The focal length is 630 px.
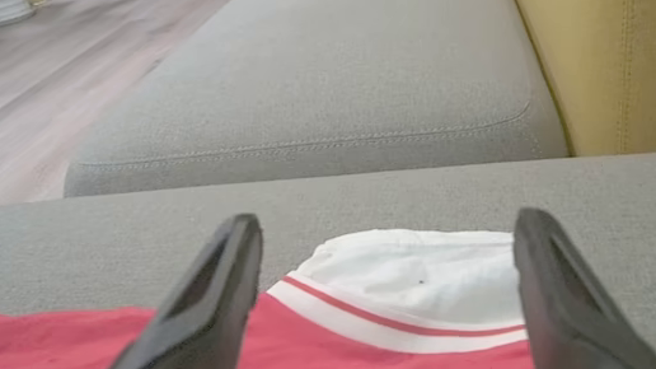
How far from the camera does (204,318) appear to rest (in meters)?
0.087

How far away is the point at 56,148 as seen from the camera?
1.704m

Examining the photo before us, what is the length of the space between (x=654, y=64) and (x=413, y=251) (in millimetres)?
312

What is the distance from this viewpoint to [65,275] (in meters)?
0.419

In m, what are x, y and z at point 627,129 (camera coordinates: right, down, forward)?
(0.270, -0.050, 0.545)

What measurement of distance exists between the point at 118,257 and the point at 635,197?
1.108 ft

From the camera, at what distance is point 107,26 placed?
9.630 ft

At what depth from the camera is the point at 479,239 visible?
1.111ft

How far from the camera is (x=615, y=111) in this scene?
54.7 centimetres

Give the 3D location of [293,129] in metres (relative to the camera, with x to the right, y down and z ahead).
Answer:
(-0.036, -0.058, 0.658)

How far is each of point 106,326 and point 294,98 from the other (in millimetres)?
391

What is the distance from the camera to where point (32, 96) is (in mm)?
2169

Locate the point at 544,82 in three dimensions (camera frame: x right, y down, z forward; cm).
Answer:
(25.5, -12.1, 71.9)

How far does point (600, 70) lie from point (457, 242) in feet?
1.013

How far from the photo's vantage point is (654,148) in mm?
537

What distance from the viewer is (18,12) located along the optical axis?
3.432 metres

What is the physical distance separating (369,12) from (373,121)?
0.317 metres
